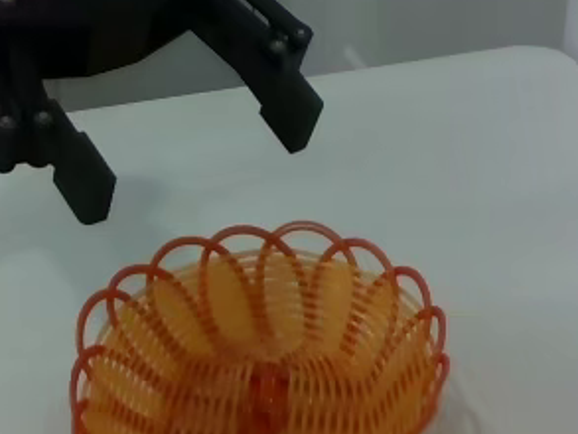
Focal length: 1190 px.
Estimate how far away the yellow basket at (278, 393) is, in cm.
43.9
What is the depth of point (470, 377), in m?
0.520
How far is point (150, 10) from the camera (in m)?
0.334
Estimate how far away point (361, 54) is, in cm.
132.4
